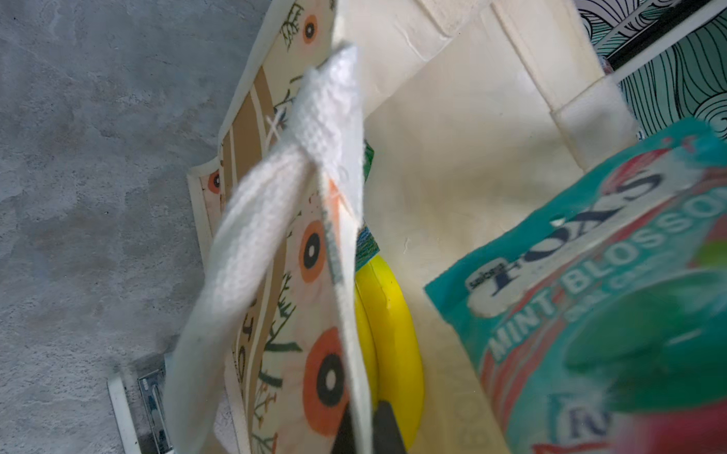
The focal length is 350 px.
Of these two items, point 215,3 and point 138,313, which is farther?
point 215,3

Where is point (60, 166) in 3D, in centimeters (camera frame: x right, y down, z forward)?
(-26.2, -4.9, 29.8)

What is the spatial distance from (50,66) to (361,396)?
0.420 m

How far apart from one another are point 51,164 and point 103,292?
116 mm

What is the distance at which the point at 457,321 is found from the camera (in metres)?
0.170

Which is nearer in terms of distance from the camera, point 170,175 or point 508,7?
point 508,7

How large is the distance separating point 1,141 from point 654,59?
40.66 inches

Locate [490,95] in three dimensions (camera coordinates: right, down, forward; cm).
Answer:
(8.0, -7.7, 21.6)

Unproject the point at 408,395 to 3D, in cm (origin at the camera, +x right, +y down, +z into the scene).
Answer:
(3.7, 12.7, 28.4)

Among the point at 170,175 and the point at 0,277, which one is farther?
the point at 170,175

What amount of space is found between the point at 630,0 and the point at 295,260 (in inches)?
33.46

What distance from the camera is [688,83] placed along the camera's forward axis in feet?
2.189

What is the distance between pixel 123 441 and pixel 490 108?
0.319m

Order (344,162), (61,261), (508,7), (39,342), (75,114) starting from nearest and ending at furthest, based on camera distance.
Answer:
(344,162), (508,7), (39,342), (61,261), (75,114)

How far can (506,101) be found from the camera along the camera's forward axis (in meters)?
0.212

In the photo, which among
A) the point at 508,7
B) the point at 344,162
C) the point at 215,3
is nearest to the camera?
the point at 344,162

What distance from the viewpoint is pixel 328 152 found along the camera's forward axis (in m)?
0.081

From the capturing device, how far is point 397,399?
0.281m

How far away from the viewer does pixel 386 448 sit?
75 millimetres

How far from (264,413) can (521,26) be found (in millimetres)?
206

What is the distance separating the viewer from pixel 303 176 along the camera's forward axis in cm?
8.8

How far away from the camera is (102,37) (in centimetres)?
35.4

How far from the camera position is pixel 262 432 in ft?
0.415
